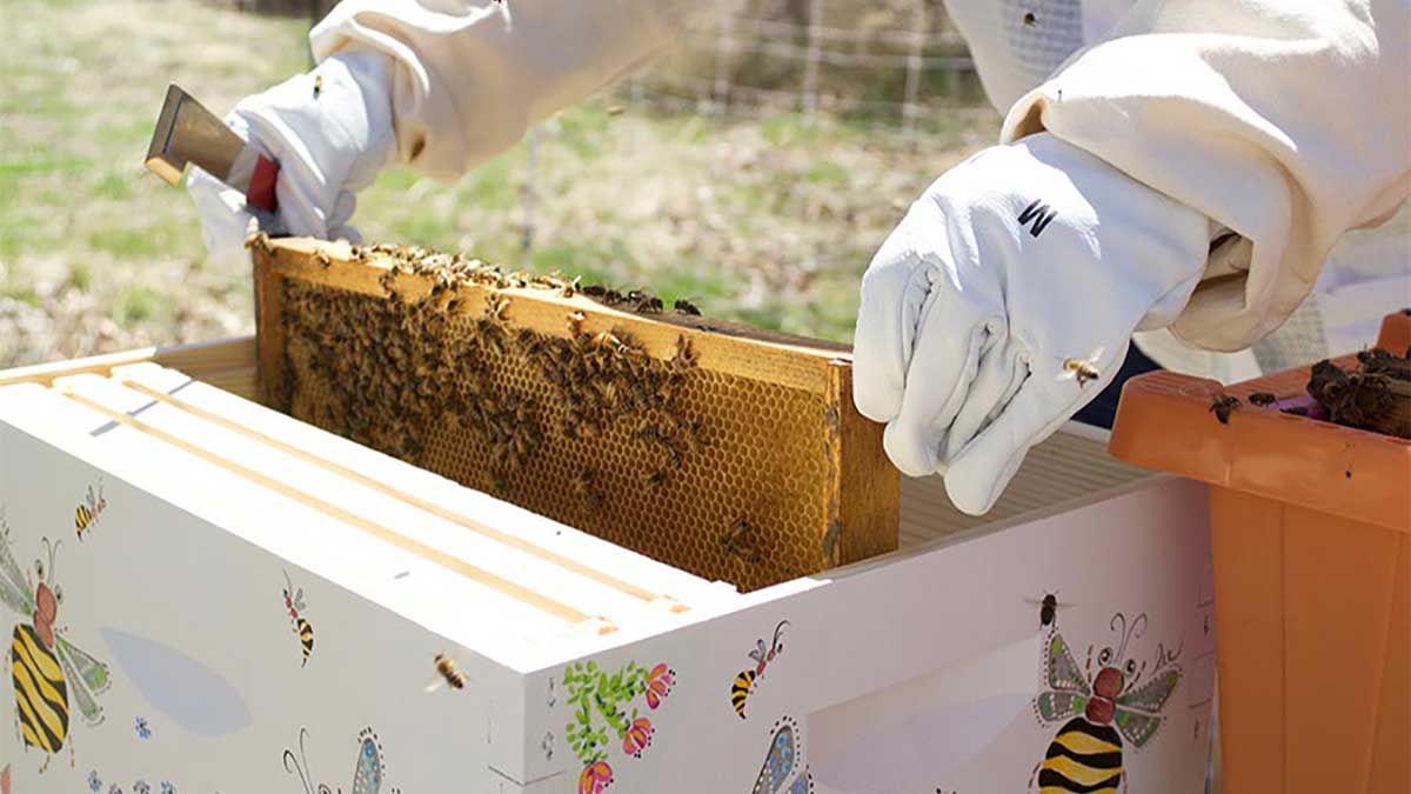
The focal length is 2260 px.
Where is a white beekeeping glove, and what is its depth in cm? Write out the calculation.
Position in the image: (1011, 306)
Edges: (884, 444), (1130, 178)
Size in pixels = sqrt((1130 - 884)^2 + (444 - 178)^2) = 362 px
True size ≈ 16.0 cm
Depth = focal length * true size / size in pixels = 2260 * 16.0 / 362 = 99.9 cm
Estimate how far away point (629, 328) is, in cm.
114.2
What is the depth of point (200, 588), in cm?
110.1
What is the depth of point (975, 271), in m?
0.988
